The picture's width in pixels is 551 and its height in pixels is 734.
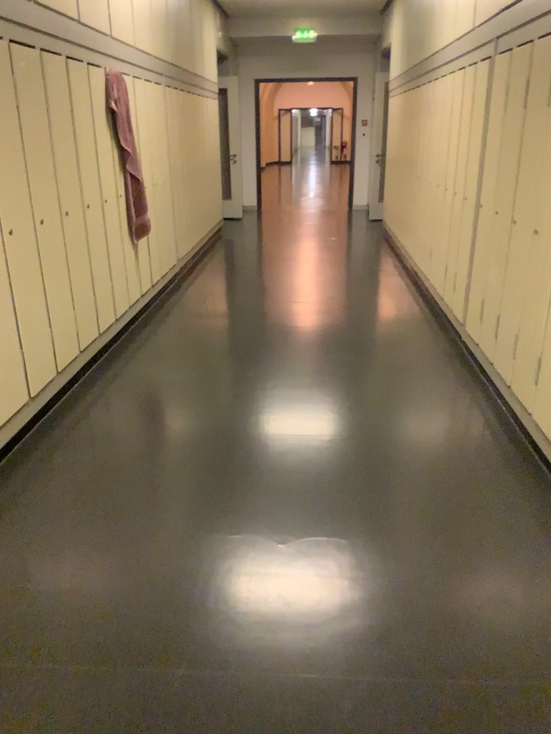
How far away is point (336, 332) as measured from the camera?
14.4 ft

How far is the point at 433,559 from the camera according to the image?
6.84ft

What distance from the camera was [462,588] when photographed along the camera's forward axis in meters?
1.95

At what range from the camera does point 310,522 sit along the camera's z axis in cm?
229

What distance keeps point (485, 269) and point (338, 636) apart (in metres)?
2.32

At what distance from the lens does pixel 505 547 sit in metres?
2.15

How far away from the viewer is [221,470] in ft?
8.67

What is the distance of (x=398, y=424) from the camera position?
302 centimetres

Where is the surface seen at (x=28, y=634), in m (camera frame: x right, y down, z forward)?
(-0.73, 0.81, 1.79)

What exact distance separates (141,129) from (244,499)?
10.9 ft

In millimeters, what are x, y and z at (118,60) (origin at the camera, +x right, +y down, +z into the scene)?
(-1021, -1949, 3947)

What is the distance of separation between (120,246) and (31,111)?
143cm

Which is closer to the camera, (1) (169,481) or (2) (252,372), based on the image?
(1) (169,481)

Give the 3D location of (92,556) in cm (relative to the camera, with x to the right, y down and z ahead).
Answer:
(-64, 69, 212)

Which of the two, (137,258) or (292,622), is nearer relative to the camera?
(292,622)

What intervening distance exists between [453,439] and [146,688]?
1807 millimetres

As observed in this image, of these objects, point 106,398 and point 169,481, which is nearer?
point 169,481

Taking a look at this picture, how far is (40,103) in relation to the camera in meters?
2.90

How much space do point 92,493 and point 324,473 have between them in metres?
0.97

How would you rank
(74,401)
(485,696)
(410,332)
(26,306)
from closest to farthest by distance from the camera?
(485,696), (26,306), (74,401), (410,332)

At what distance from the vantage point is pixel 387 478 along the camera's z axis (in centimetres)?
256

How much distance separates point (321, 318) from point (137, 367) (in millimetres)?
1564

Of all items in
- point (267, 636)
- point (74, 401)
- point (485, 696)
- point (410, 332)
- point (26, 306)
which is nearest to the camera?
point (485, 696)
